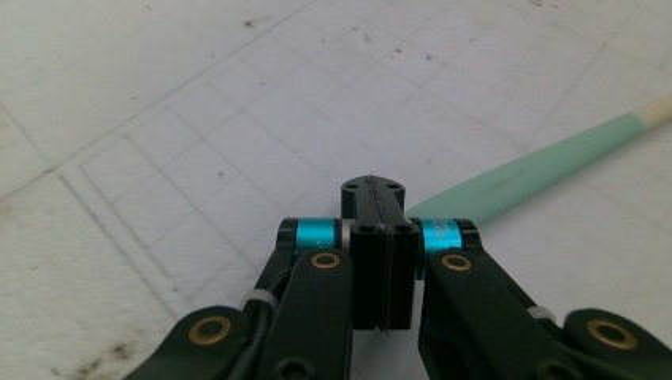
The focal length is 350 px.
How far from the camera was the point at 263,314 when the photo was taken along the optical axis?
6.2 cm

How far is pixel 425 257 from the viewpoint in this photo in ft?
0.256

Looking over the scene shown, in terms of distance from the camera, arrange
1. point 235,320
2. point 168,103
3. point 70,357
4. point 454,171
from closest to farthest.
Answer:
1. point 235,320
2. point 70,357
3. point 454,171
4. point 168,103

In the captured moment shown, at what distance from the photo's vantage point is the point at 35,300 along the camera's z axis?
0.106 meters

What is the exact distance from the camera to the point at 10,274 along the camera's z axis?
0.110 metres

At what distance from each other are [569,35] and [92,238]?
0.719 feet

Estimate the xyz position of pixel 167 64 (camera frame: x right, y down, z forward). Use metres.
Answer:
(-0.078, -0.058, 0.159)

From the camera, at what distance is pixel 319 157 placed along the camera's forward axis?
130 mm

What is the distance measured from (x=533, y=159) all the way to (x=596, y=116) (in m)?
0.038

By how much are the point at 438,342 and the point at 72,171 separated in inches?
5.53

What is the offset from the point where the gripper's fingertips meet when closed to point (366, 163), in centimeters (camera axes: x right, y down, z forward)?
(0.2, -1.7, 1.5)

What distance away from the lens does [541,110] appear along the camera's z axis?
0.458 feet

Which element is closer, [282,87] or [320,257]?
[320,257]

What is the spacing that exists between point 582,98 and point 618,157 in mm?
30

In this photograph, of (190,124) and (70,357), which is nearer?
(70,357)

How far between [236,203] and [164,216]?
0.084 feet

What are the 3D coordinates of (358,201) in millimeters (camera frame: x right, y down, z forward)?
(6, 3, 87)

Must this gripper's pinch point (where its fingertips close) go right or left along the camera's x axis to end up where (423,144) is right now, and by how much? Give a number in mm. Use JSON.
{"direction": "right", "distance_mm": 24}

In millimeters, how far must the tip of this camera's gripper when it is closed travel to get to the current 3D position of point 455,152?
45

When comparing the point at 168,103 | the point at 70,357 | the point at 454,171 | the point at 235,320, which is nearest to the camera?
the point at 235,320

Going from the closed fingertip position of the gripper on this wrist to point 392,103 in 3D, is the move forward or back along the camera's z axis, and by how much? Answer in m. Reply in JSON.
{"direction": "forward", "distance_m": 0.030}

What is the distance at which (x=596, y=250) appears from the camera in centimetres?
11.0

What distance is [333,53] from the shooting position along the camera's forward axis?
0.159m

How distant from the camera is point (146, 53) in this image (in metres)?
0.163

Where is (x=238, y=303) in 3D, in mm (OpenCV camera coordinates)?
(-30, 34, 104)

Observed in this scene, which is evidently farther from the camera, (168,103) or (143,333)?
(168,103)

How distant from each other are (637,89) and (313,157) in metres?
0.141
